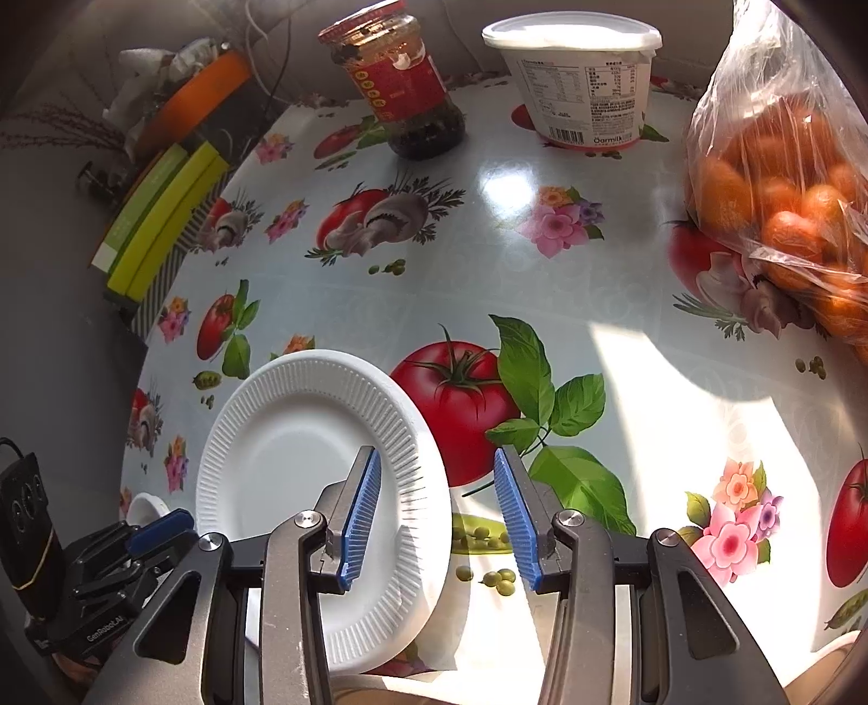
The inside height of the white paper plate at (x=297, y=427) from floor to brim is 0.015 m.
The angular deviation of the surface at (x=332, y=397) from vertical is 66 degrees.
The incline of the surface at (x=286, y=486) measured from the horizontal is 1 degree.
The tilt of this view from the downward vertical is 32 degrees.
